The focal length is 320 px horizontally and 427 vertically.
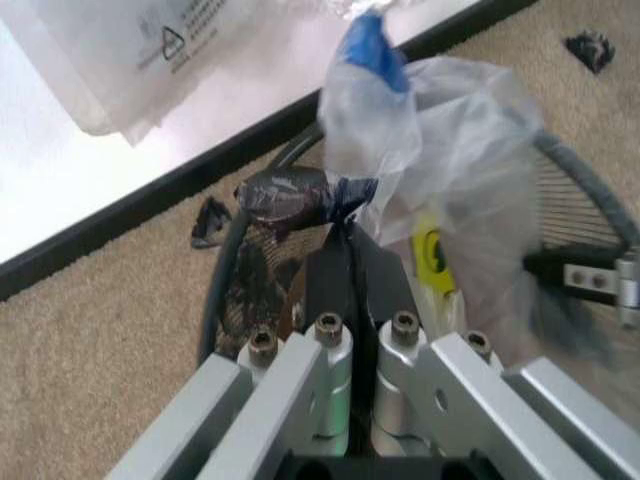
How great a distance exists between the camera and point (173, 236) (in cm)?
46.8

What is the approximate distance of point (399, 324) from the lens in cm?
9.1

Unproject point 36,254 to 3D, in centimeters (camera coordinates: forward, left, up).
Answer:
(42.2, 36.7, -1.4)

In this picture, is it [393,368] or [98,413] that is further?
[98,413]

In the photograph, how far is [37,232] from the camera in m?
0.399

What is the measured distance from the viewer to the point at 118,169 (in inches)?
15.46

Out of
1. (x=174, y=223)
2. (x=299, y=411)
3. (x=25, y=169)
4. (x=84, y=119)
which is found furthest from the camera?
(x=174, y=223)

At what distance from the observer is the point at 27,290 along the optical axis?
0.450 meters

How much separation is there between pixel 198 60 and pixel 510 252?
25.7 centimetres

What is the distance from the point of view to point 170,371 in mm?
417

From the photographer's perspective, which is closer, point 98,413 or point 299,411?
point 299,411

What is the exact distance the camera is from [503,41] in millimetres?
543

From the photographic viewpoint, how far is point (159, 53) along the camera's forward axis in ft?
0.772

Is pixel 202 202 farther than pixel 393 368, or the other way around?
pixel 202 202

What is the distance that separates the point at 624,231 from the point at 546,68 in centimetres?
46.7

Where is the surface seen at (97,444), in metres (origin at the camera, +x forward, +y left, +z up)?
(0.395, 0.270, -0.188)

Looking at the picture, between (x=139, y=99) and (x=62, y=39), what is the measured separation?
5.7 centimetres

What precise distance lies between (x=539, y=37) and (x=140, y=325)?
710 millimetres

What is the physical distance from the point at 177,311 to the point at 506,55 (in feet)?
1.955

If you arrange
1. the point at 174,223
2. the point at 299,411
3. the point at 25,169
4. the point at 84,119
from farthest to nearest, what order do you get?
the point at 174,223 → the point at 25,169 → the point at 84,119 → the point at 299,411

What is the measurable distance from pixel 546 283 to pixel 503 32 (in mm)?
479

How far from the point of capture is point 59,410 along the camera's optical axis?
0.407 meters

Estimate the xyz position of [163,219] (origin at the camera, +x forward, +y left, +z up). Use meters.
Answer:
(0.476, 0.226, 0.023)
